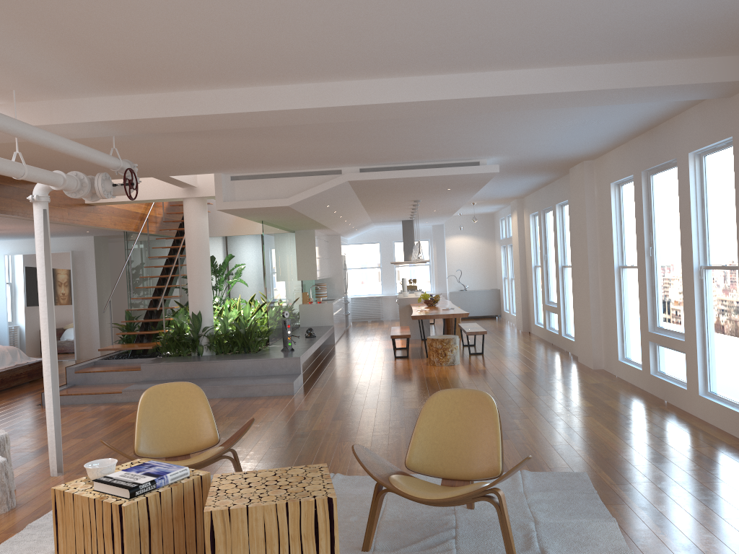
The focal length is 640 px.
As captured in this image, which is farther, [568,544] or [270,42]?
[270,42]

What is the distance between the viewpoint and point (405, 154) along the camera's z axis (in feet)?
23.2

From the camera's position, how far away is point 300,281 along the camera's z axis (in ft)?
42.7

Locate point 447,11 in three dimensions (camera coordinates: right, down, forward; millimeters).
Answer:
(409, -1390, 3346)

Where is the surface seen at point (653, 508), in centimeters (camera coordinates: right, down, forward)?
(165, 134, 371)

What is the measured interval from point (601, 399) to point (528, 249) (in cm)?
637

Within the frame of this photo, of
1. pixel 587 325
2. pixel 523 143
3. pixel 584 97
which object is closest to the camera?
pixel 584 97

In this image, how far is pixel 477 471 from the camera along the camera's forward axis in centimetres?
348

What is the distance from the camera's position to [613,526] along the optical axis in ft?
11.4

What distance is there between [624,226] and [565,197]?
7.26 ft

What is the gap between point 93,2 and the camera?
3.02 m

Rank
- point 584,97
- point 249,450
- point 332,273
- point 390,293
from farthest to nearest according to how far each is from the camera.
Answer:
point 390,293 → point 332,273 → point 249,450 → point 584,97

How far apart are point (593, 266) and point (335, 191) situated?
347cm

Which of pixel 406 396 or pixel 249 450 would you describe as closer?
pixel 249 450

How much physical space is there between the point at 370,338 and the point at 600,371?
5844 mm

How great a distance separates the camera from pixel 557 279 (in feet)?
34.3

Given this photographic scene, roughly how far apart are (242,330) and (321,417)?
2802 mm

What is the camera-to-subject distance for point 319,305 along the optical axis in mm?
12566

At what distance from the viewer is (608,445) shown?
196 inches

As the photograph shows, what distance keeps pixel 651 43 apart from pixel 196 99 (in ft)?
10.0

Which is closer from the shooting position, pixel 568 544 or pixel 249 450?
pixel 568 544

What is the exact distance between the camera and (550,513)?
3.71 meters

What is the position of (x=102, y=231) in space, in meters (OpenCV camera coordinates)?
(-4.73, -0.80, 11.35)
